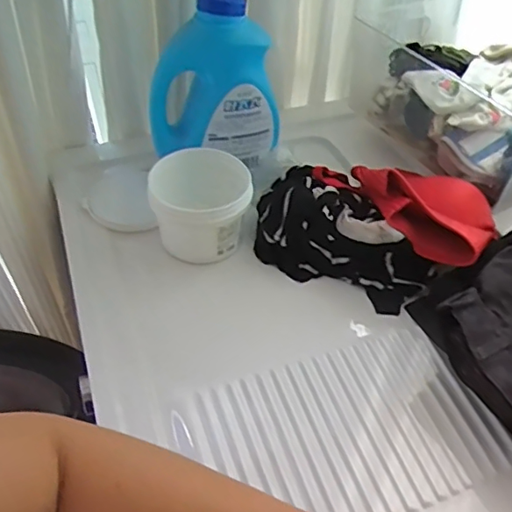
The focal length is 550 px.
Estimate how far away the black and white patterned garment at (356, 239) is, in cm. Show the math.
Endpoints: (270, 186), (398, 314)
True size ≈ 22.9 cm
Apparent size = √((398 - 270)² + (314 - 186)²) = 181 px
Distance from the camera = focal length × true size / apparent size = 550 × 22.9 / 181 = 69.6 cm
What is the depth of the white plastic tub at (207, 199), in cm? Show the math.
Endpoints: (200, 147), (200, 263)
True size ≈ 14.7 cm
Apparent size = 263 - 147 = 116 px
Distance from the camera = focal length × true size / apparent size = 550 × 14.7 / 116 = 69.7 cm
